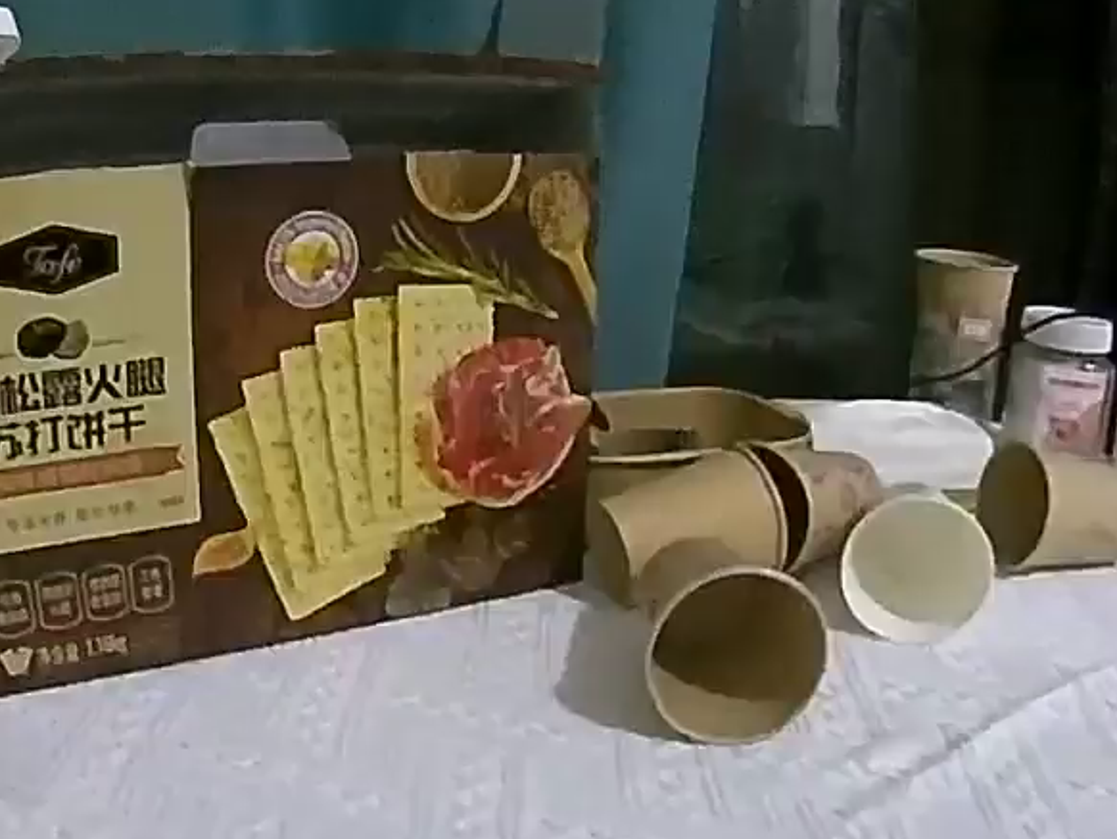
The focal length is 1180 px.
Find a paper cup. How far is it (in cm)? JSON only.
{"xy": [734, 657], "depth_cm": 49.8}
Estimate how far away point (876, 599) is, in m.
0.564
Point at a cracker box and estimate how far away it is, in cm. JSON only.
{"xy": [221, 346], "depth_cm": 46.5}
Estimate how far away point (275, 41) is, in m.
0.568
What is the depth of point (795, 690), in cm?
47.5
